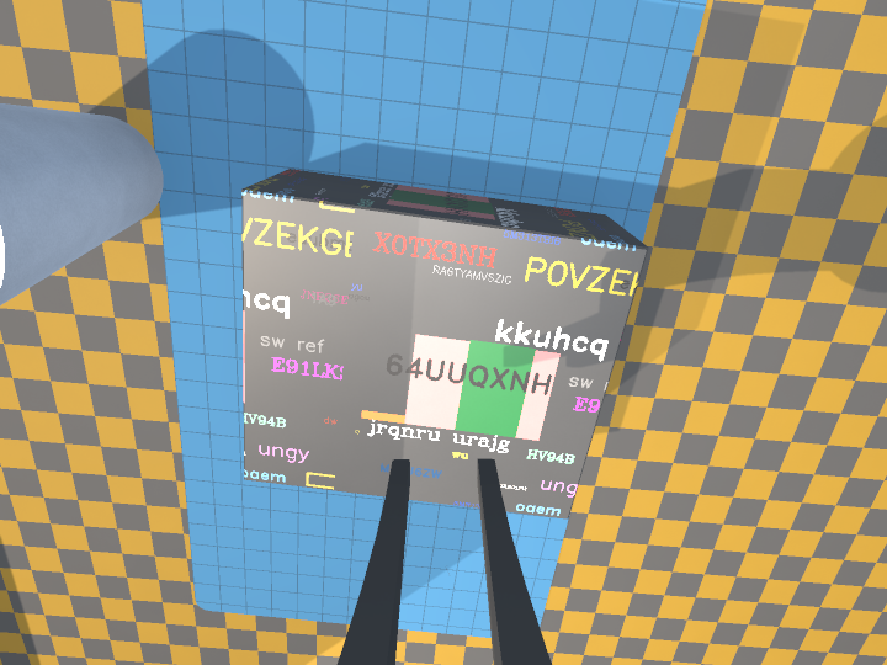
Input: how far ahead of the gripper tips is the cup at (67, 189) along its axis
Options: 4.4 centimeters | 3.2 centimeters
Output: 4.4 centimeters
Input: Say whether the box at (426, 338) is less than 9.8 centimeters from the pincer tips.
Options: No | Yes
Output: Yes
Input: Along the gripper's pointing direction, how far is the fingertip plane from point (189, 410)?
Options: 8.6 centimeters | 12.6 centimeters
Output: 12.6 centimeters
